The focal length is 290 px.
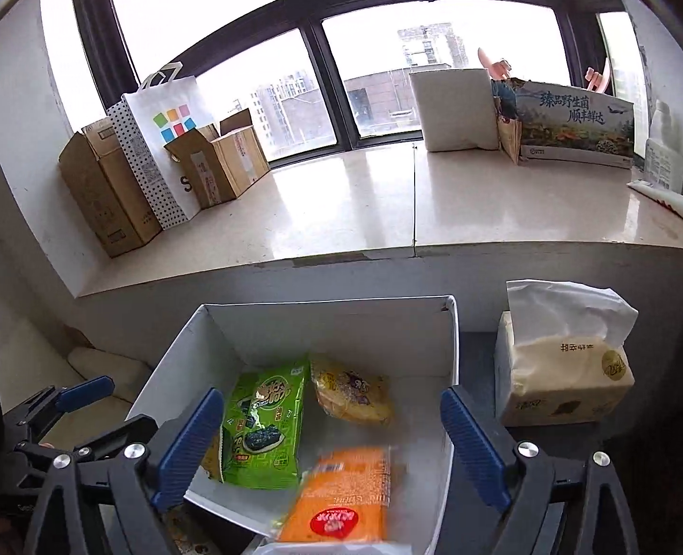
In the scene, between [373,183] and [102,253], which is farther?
[102,253]

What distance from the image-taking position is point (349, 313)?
0.892 ft

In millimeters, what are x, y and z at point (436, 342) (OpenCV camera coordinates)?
(91, 60, 262)

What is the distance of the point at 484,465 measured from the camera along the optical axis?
2.65 inches

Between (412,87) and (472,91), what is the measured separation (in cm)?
12.2

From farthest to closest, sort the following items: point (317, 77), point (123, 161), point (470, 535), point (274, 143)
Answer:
point (274, 143)
point (317, 77)
point (123, 161)
point (470, 535)

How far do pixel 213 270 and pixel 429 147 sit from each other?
1.594 feet

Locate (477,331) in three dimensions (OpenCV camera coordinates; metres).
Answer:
(0.173, 0.064, 0.338)

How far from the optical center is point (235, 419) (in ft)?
0.95

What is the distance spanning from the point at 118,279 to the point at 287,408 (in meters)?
0.53

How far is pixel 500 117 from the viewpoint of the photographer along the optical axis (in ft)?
1.39

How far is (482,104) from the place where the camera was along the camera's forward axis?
45.8 cm

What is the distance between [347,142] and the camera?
0.76 meters

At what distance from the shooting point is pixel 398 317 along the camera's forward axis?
0.849 ft

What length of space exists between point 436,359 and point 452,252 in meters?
0.11

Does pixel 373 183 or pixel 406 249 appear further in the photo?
pixel 373 183

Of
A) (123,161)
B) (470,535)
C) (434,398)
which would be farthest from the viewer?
(123,161)

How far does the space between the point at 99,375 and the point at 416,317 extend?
1020mm

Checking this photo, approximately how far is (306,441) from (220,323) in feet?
0.58

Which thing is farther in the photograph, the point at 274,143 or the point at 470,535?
the point at 274,143

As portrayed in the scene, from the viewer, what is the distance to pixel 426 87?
476mm

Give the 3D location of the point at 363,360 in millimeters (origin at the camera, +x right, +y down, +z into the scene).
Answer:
(24, 89, 305)

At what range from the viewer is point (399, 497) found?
206mm
